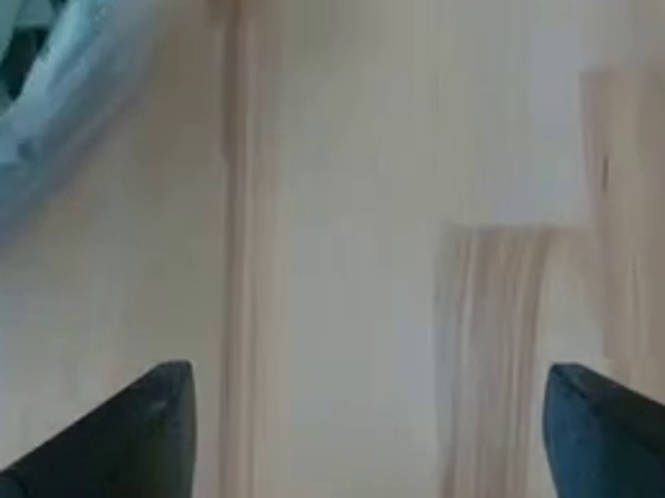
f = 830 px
Q1. Let me check the distance from point (591,57) to point (196,381). Give it in millimeters. Digits only.
A1. 146

Q2. Find the depth of point (309,304). Give it in millimeters. Digits only.
A2. 225

Q3. Range to point (337,106)? Give it in millimeters. Digits only.
A3. 241

Q4. Let me know the depth of point (196,381). Give it in millimeters. Digits only.
A4. 219

